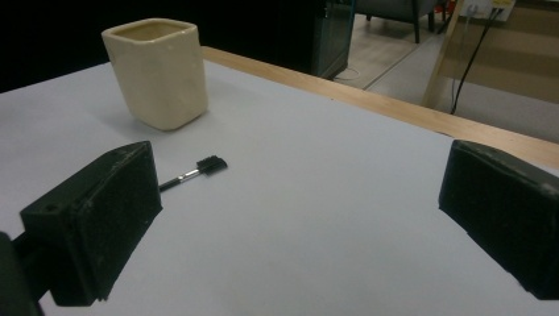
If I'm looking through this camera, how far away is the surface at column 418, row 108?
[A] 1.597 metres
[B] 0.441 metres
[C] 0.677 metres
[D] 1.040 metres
B
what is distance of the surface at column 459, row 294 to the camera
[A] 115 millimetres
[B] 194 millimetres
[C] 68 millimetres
B
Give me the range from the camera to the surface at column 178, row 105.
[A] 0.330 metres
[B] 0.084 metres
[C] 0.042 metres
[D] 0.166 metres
A
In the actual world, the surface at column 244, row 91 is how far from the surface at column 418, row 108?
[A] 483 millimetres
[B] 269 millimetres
B
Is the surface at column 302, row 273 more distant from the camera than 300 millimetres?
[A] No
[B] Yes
A
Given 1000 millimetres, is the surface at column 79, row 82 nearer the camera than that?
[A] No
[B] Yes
B
